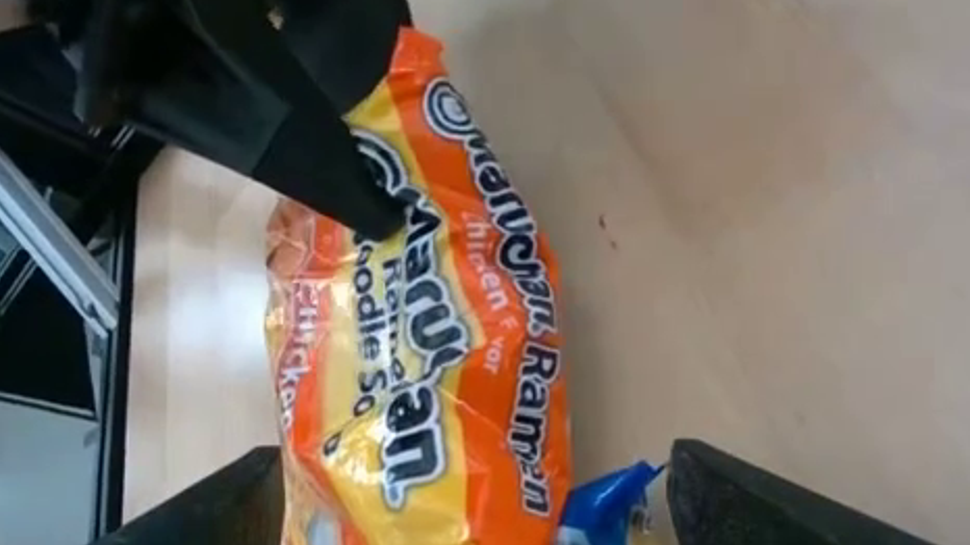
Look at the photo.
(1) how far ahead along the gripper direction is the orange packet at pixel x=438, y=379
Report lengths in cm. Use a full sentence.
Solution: Projected onto the approach axis, the distance from the fingertips to the orange packet at pixel x=438, y=379 comes to 2.9 cm.
